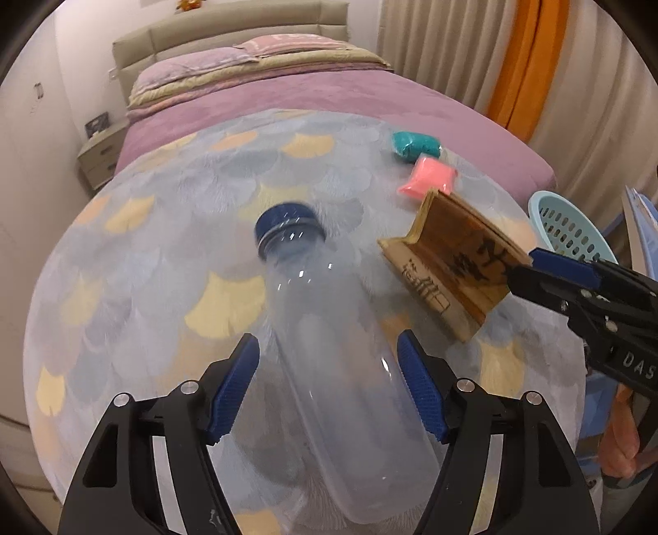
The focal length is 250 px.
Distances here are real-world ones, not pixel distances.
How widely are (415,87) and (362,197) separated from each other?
1431 mm

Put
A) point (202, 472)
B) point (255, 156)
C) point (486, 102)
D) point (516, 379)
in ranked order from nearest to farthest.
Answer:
point (202, 472)
point (516, 379)
point (255, 156)
point (486, 102)

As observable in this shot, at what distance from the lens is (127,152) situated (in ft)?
2.10

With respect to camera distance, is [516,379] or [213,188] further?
[213,188]

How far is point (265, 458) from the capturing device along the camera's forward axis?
0.10 meters

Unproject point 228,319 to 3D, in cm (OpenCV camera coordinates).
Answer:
(-6.1, 2.8, 14.4)

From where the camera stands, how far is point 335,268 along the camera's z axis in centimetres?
16.2

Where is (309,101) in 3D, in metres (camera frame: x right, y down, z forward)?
(-0.080, -0.670, 0.818)

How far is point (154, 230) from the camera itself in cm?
17.5

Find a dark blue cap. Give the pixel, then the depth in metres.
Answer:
(288, 220), 0.127 metres

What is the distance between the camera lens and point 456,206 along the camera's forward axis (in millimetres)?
135

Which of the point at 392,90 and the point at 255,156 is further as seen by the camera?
the point at 392,90

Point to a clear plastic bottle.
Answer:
(329, 354)

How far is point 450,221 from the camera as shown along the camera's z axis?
0.461 ft

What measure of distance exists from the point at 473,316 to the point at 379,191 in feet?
0.43

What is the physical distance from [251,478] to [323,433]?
0.160 ft

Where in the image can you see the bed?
(370,99)

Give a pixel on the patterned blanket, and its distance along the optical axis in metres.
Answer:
(164,264), 0.160 metres

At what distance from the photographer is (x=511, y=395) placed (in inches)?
4.82

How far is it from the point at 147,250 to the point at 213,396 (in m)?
0.16

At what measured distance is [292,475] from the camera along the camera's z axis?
0.330ft
